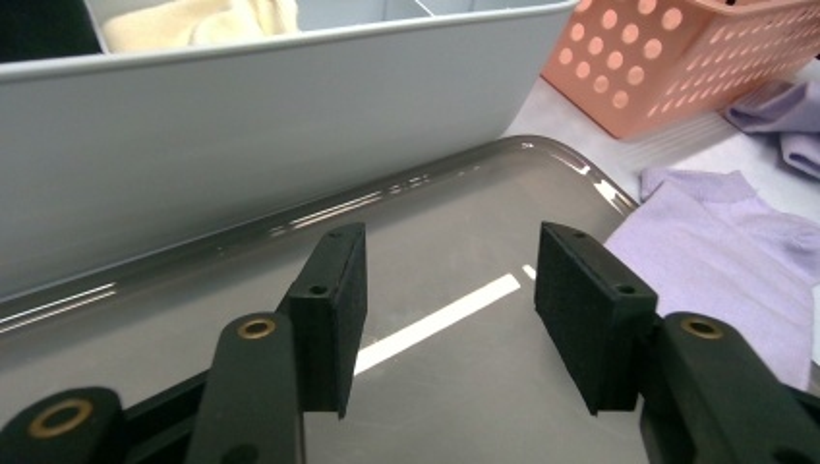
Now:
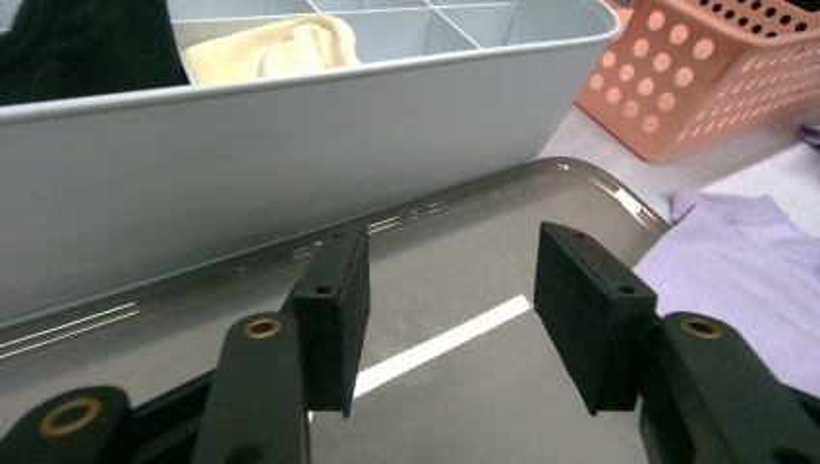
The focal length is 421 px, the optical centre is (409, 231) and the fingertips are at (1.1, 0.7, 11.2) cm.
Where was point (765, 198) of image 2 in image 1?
[735, 174]
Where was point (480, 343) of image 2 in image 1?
[464, 327]
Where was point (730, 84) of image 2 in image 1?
[699, 56]
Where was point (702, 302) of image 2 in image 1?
[668, 283]
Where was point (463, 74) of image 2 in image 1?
[424, 44]
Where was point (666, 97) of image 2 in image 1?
[635, 71]
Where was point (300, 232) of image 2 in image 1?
[274, 211]
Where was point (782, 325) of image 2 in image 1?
[747, 304]
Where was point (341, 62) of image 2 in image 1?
[281, 33]
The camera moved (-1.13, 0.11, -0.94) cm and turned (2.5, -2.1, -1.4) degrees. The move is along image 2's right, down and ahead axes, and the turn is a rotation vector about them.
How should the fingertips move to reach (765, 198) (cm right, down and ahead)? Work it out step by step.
In image 1: (735, 174)
Lens distortion: small
Corrected for the turn = (735, 174) rotated by (-2.5, 2.1, 1.4) degrees = (760, 200)
Disparity in x = 760 - 765 = -5 px, too small to triangulate
Estimated depth ≈ 23.5 cm
Right of the camera ≈ 20.2 cm
Down from the camera ≈ -1.8 cm
From the fingertips = (right, down, depth) - fingertips = (20.2, -1.8, 23.5) - (1.1, 0.7, 11.2) = (19.1, -2.5, 12.3) cm
Between the fingers? no
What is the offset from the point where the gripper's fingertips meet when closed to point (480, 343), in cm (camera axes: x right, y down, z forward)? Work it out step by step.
In image 1: (464, 327)
Lens distortion: small
Corrected for the turn = (464, 327) rotated by (-2.5, 2.1, 1.4) degrees = (478, 349)
Disparity in y = 349 - 343 = 6 px, too small to triangulate
Estimated depth ≈ 15.4 cm
Right of the camera = (x - centre x) * depth / focal length = (480 - 409) * 15.4 / 421 = 2.6 cm
Down from the camera = (y - centre y) * depth / focal length = (343 - 231) * 15.4 / 421 = 4.1 cm
From the fingertips = (right, down, depth) - fingertips = (2.6, 4.1, 15.4) - (1.1, 0.7, 11.2) = (1.5, 3.4, 4.2) cm
Between the fingers? no
